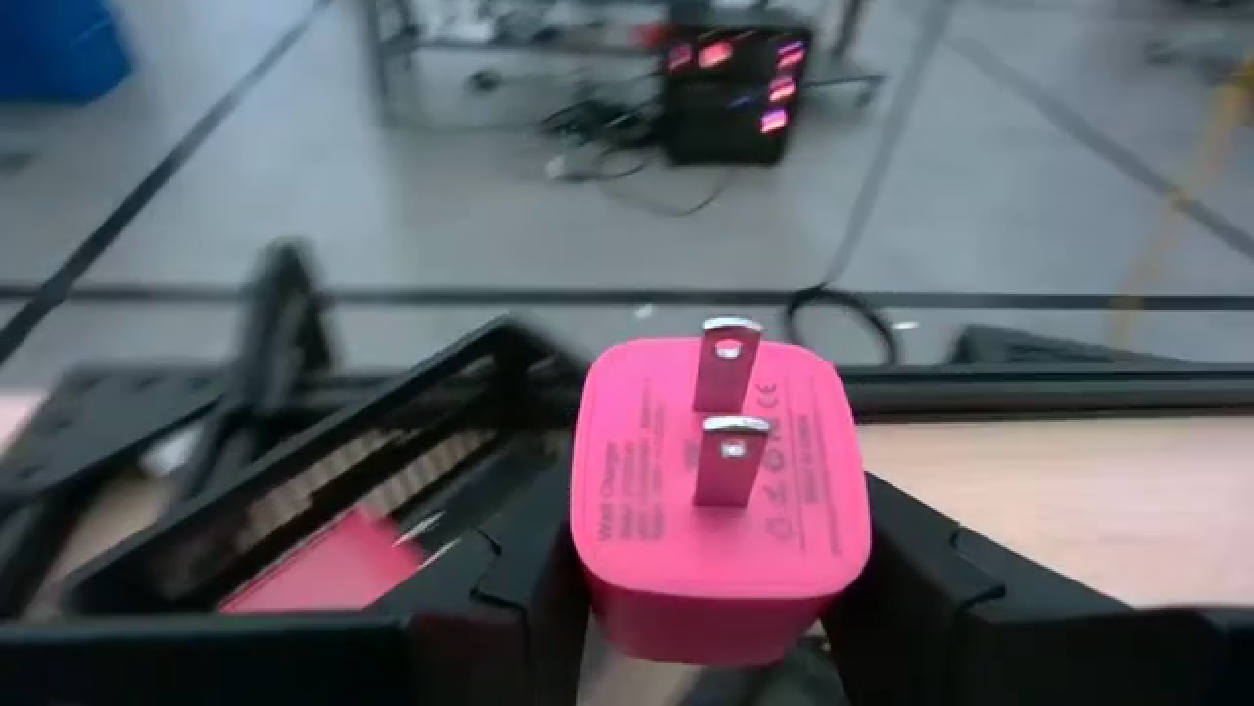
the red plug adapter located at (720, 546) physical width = 3.4 centimeters
